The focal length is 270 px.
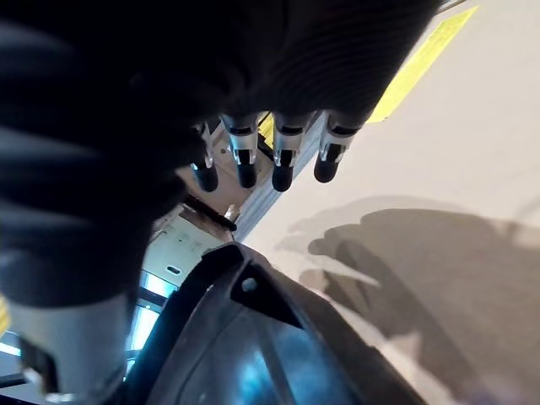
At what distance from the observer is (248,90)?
0.249 ft

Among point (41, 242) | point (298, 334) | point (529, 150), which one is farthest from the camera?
point (529, 150)

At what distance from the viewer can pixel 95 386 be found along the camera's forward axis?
0.385 ft

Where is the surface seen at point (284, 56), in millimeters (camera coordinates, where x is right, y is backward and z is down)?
(7, -72, -42)

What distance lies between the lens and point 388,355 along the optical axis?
128mm

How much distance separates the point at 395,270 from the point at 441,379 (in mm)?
57

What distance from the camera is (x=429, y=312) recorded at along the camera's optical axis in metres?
0.13

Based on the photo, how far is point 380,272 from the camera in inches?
6.29

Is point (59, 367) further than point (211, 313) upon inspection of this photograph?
No

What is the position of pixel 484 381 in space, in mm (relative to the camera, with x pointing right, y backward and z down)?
(83, -96, 61)

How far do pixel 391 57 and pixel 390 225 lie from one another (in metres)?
0.12

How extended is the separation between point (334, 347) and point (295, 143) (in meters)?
0.11

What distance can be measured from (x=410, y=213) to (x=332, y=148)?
2.60 inches

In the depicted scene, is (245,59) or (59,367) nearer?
(245,59)

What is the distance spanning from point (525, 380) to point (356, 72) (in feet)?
0.38

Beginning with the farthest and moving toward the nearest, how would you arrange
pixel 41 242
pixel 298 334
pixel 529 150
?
1. pixel 529 150
2. pixel 298 334
3. pixel 41 242

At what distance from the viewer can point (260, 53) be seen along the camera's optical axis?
0.07 m

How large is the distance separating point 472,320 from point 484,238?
0.04m

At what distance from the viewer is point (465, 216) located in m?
0.14

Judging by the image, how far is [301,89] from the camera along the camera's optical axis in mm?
84

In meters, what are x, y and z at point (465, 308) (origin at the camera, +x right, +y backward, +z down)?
(0.090, -0.115, 0.040)

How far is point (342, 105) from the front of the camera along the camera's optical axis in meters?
0.09

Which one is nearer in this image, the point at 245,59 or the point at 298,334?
the point at 245,59
